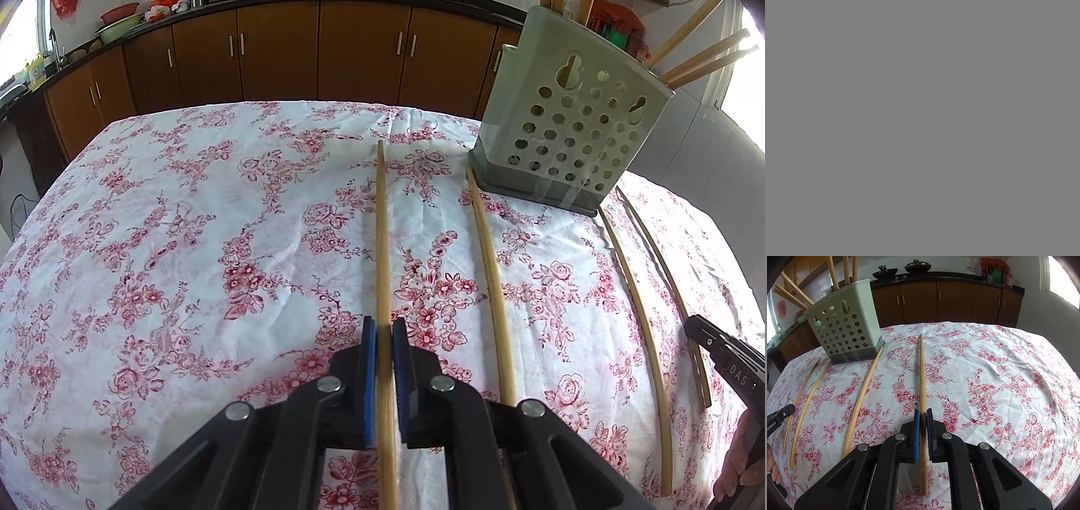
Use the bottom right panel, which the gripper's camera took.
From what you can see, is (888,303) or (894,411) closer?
(894,411)

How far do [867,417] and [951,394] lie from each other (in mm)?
109

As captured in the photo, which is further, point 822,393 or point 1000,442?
point 822,393

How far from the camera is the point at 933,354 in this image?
20.4cm

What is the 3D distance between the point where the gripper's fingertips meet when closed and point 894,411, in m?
0.035

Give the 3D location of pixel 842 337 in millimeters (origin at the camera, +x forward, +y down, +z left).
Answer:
(169, -81, 145)

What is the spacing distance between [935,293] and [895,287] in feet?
1.380

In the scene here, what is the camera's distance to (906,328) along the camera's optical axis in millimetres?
280

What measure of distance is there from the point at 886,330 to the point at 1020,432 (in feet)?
1.144

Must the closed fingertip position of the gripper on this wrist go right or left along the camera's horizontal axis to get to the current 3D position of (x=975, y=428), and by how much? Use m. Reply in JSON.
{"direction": "right", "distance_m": 0.055}

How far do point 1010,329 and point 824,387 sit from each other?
508 millimetres

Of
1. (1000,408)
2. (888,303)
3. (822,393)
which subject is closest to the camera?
(1000,408)

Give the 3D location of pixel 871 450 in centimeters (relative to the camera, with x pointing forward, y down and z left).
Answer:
(6.8, 4.6, 3.5)

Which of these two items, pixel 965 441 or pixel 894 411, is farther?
pixel 894 411

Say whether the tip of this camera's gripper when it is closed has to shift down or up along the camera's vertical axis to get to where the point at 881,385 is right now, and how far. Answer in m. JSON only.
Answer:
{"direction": "up", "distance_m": 0.032}

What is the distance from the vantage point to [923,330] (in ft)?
0.867

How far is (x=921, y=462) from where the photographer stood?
0.319ft

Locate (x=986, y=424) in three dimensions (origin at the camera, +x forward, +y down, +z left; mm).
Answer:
(116, 47, -71)

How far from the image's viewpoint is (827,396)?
0.510ft

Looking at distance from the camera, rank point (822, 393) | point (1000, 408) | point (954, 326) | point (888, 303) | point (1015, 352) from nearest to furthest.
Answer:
point (1000, 408), point (822, 393), point (1015, 352), point (954, 326), point (888, 303)

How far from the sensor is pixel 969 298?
3.324ft

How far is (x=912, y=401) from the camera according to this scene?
144 millimetres

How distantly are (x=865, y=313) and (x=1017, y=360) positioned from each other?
282 mm

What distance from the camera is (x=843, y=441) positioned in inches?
4.31

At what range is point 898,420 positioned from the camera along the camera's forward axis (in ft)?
0.424

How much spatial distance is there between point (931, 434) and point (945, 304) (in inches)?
53.80

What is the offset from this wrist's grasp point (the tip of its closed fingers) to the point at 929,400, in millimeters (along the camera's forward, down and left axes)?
(15, -16, -7)
